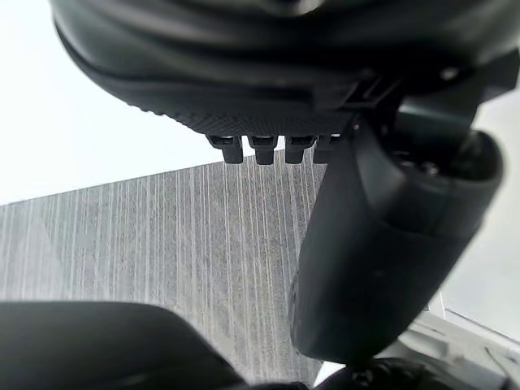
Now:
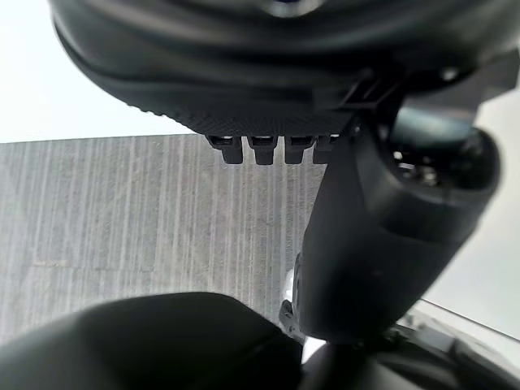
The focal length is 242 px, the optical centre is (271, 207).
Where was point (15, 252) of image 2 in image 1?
[53, 297]
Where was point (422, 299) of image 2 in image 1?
[457, 314]
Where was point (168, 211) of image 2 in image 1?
[185, 243]
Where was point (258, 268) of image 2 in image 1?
[278, 292]
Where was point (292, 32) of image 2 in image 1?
on the gripper
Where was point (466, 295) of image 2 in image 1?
[501, 309]
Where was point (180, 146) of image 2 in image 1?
[191, 179]
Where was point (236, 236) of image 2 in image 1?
[251, 261]
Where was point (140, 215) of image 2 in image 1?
[159, 250]
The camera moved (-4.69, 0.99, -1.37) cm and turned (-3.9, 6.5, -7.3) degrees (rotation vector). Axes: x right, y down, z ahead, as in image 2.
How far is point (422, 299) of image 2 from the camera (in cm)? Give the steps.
In image 1: (457, 314)
Lens distortion: small
Corrected for the turn = (457, 314) rotated by (3.9, -6.5, 7.3) degrees = (400, 307)
Shift in x = 400 - 422 = -22 px
Pixels from centre = 400 - 271 = 129 px
Depth = (focal length * move right - pixels from centre * move ahead) / shift = (242 * (-4.69) - 129 * (-1.37)) / (-22) = (-1134.98 - (-176.73)) / (-22) = -958.25 / (-22) = 43.6 cm
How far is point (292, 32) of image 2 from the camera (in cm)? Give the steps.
In image 1: it moves with the camera, so can't triangulate
Depth ~ 4.4 cm
